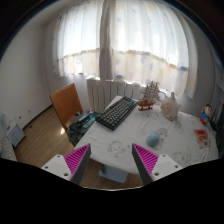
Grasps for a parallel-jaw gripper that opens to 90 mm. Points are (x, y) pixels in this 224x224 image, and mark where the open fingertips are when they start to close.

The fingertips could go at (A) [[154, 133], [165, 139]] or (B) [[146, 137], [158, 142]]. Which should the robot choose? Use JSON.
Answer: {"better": "B", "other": "finger_hits_object"}

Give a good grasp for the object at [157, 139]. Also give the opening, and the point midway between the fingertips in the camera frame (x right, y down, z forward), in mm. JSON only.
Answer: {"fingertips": [[146, 135], [159, 143]], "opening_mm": 84, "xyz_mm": [217, 146, 411]}

